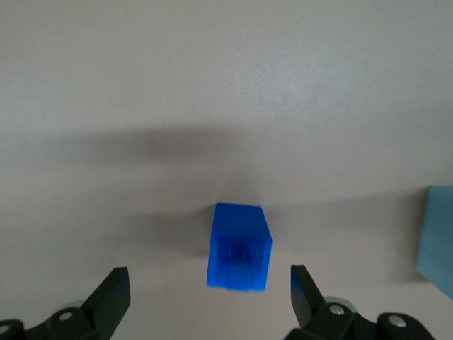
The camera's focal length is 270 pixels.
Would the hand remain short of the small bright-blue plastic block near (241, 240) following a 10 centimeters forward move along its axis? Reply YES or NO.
NO
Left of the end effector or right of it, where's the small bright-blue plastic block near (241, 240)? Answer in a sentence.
To line up with the small bright-blue plastic block near (241, 240), the gripper must shift right.
